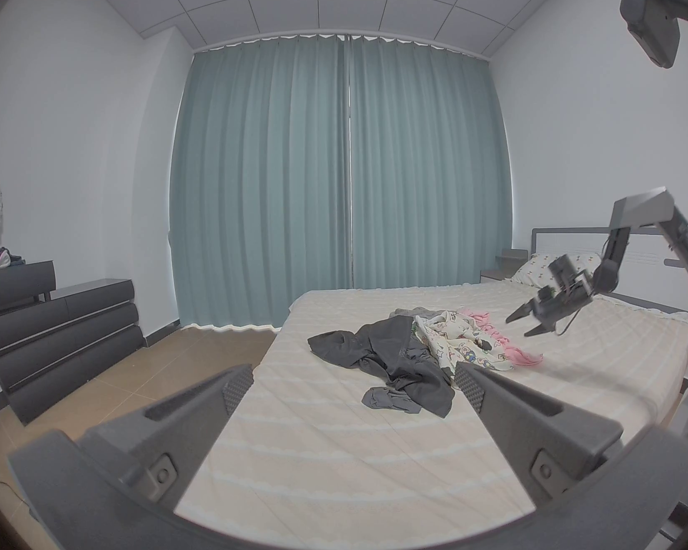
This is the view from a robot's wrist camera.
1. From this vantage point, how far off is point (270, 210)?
Approx. 65.5 inches
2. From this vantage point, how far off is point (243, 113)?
Approx. 59.2 inches
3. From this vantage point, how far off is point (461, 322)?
Approx. 26.7 inches
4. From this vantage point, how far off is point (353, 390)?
Approx. 19.5 inches
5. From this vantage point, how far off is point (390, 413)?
Approx. 16.1 inches
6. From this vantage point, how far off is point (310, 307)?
Approx. 45.8 inches
